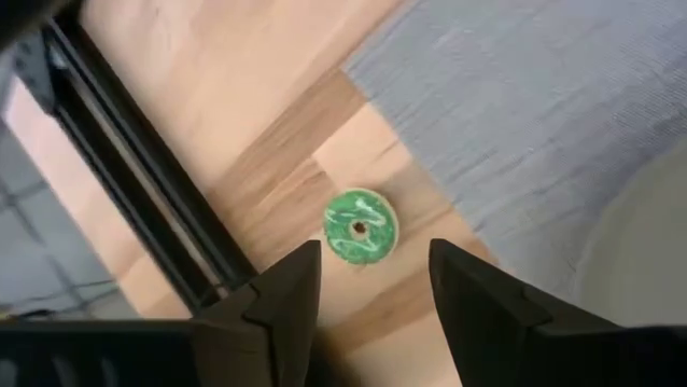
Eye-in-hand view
### please estimate depth for the spot at (387, 346)
[mm]
Approx. 255 mm

### What's the distance from my viewpoint to the green donut seen at (362, 224) (mm)?
Approx. 232 mm

### Check if the spot at (648, 65) is closer to camera than the spot at (268, 44).
Yes

### distance the green donut seen at (362, 224) and the spot at (293, 232)
[mm]
Approx. 63 mm

### Does the spot at (293, 232) appear closer to the camera than the spot at (182, 264) in this picture?
Yes

### What distance is the spot at (139, 49) from the camera at (mm)?
Approx. 293 mm

### How far apart are the spot at (182, 264) and the spot at (268, 44) in real space, point to point (mm)?
Approx. 210 mm

